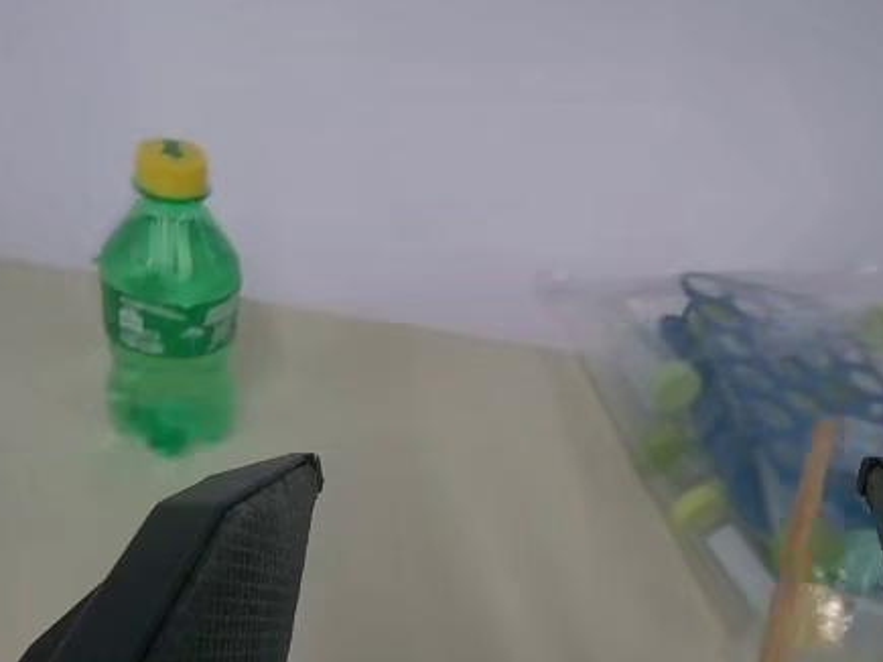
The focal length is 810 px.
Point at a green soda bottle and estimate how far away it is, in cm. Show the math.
Location: (169, 301)
Endpoints: (102, 297), (238, 297)
Apparent size = 238 - 102 = 136 px
Real size ~ 6.1 cm
Distance from the camera = focal length * real size / apparent size = 810 * 6.1 / 136 = 36.3 cm
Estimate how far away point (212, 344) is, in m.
0.391
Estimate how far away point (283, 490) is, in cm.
9.0
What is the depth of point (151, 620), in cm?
6.2
